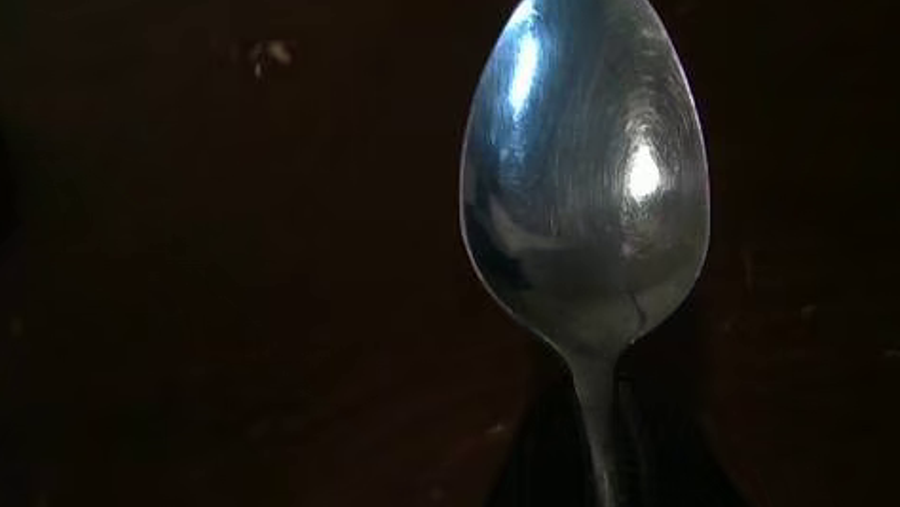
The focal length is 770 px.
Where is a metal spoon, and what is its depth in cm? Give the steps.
Location: (585, 206)
Edge pixels: (493, 294), (692, 284)
Span in pixels = √((692 - 493)² + (294 - 284)²) = 199 px
True span ≈ 3.1 cm
Distance = focal length · true span / span in pixels = 770 · 3.1 / 199 = 12.0 cm
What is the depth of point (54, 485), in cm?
16.9
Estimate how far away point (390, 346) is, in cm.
17.9
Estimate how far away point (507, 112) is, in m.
0.123
